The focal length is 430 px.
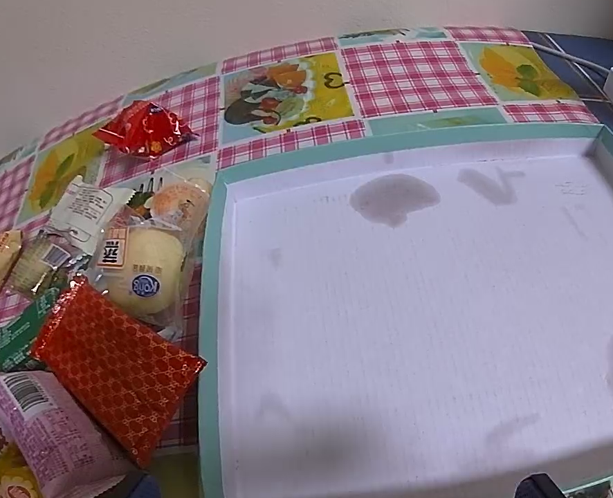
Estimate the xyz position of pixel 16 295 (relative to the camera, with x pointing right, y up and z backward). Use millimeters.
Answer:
(-260, -25, -316)

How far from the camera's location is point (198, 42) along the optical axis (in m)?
0.44

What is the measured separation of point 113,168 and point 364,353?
1.025ft

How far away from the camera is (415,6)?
16.76 inches

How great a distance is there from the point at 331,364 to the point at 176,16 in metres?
0.42

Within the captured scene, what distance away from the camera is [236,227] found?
289mm

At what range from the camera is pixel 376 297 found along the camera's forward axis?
0.23 m

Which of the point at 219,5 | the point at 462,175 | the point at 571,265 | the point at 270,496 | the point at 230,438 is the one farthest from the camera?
the point at 219,5

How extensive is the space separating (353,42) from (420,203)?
250mm

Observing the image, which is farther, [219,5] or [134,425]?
[219,5]

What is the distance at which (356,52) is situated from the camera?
1.347 feet

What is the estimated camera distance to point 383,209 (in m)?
0.27

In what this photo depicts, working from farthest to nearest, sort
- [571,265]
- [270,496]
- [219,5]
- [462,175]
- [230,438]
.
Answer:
[219,5] → [462,175] → [571,265] → [230,438] → [270,496]

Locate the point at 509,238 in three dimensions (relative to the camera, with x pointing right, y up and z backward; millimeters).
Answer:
(124, 11, -242)

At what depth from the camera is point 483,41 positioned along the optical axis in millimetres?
408

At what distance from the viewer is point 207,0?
16.10 inches

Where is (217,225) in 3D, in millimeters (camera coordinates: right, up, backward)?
(-56, 16, -267)

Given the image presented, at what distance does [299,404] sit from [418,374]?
0.06 m

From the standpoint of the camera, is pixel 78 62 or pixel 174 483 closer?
pixel 174 483

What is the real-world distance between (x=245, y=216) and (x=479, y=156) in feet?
0.56

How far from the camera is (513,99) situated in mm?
343

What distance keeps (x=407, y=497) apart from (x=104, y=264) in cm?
21.4

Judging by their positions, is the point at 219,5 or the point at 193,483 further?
the point at 219,5
